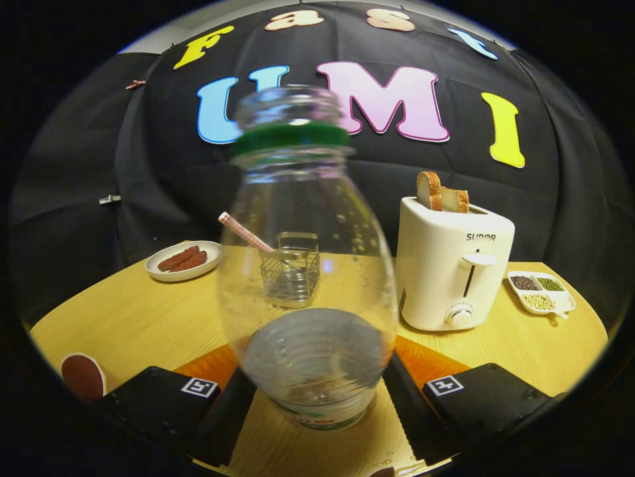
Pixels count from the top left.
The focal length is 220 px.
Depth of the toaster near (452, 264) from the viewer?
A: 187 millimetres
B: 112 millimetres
A
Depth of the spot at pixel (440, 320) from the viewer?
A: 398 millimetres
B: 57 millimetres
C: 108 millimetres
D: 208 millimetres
D
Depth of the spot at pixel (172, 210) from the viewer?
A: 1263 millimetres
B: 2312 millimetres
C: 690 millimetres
C
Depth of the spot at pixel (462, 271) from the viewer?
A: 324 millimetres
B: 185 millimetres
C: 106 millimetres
B
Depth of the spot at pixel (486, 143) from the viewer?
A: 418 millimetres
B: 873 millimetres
A
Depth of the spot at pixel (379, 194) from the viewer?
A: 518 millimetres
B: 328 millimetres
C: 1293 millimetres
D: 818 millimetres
A
